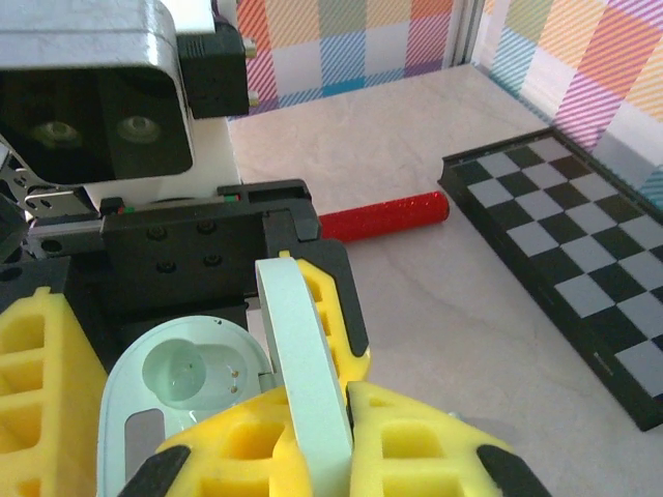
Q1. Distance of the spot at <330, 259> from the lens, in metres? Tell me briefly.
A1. The camera sees the spot at <330, 259> at a depth of 0.130 metres.

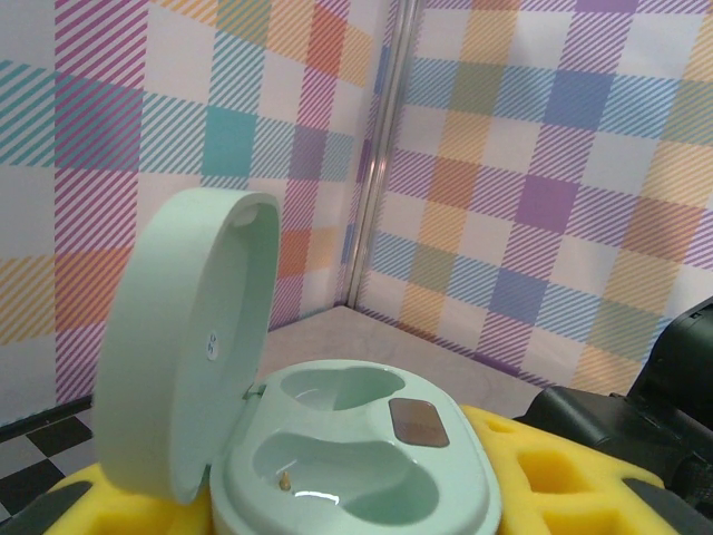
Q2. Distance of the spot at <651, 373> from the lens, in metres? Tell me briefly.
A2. The camera sees the spot at <651, 373> at a depth of 0.222 metres.

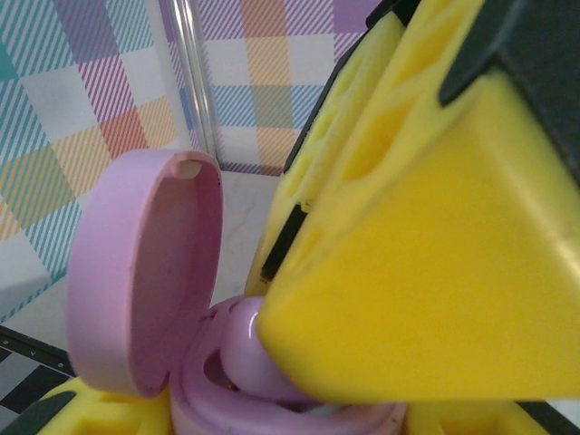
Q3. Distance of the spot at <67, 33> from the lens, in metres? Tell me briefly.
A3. The camera sees the spot at <67, 33> at a depth of 0.498 metres.

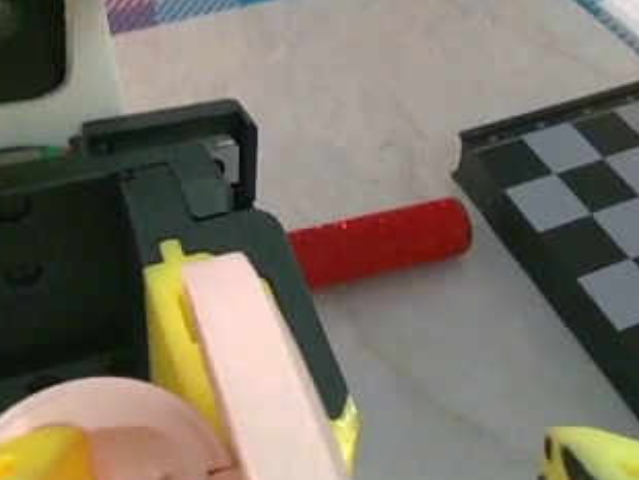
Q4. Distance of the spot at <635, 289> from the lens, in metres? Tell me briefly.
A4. The camera sees the spot at <635, 289> at a depth of 0.483 metres.

